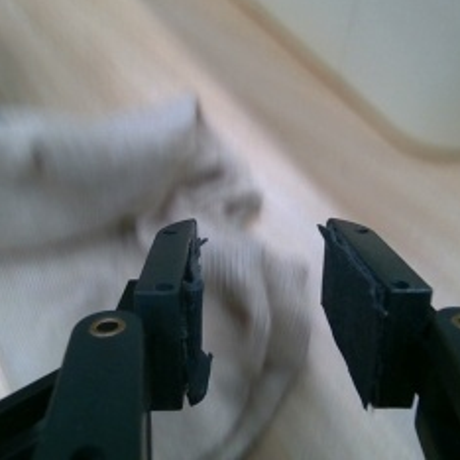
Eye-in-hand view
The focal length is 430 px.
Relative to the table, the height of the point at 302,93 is 0.0 centimeters.
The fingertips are 2.3 centimeters off the table.
